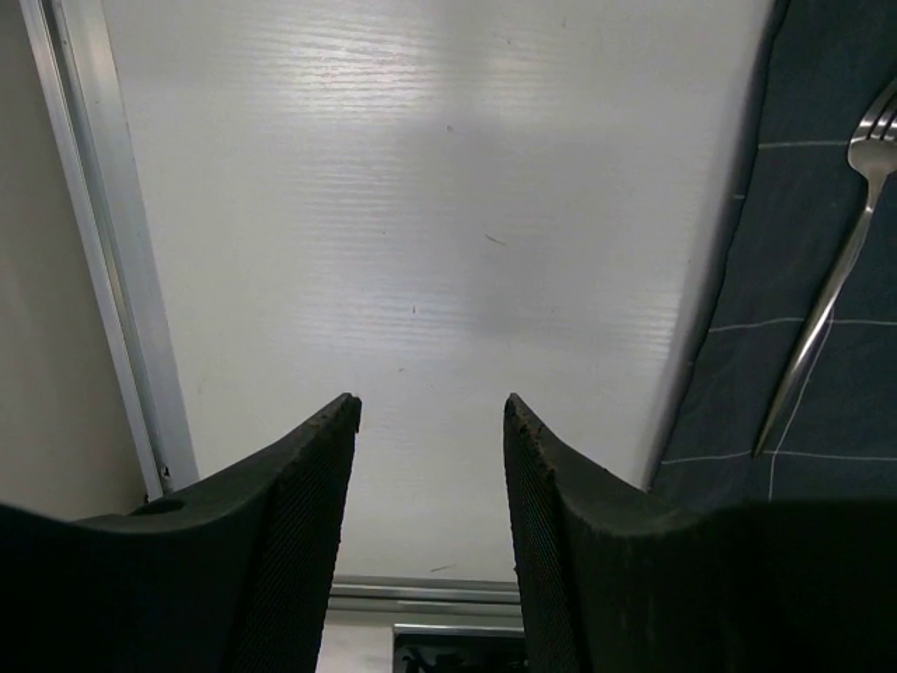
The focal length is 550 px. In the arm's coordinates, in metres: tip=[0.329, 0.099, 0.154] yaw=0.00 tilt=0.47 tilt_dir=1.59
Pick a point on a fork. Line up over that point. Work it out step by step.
Fork: pixel (873, 143)
Spot straight below the gripper: (442, 261)
Offset right in the image ≈ 0.195 m
Offset up in the image ≈ 0.059 m
Image right, in the arm's axes = (cos(yaw), sin(yaw)) = (cos(0.00), sin(0.00)) = (1.000, 0.000)
Image up, in the arm's axes = (-sin(yaw), cos(yaw)) = (0.000, 1.000)
Move = offset right * image right + offset up * image up = 0.195 * (1.000, 0.000) + 0.059 * (0.000, 1.000) = (0.195, 0.059) m
Target = tip + move = (0.329, 0.099) + (0.195, 0.059) = (0.524, 0.158) m
Length of the move = sqrt(0.195^2 + 0.059^2) = 0.204 m
Lined up already (within 0.02 m)? 0.204 >= 0.02, so no
